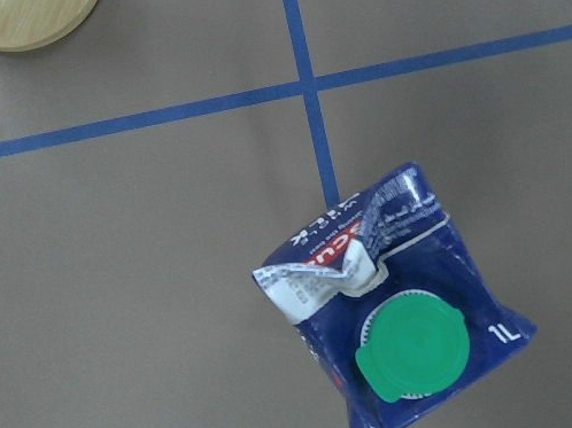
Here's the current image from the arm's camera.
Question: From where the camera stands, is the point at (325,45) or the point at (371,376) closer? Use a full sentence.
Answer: Between the point at (325,45) and the point at (371,376), the one closer to the camera is the point at (371,376).

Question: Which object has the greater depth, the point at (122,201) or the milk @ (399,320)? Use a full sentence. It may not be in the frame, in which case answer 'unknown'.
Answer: Ranking the point at (122,201) and the milk @ (399,320) by depth, the farther comes out as the point at (122,201).

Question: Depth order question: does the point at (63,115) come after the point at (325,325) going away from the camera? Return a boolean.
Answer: True

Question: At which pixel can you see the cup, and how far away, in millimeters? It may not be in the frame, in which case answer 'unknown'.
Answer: unknown

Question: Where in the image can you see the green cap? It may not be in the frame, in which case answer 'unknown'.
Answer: (414,350)

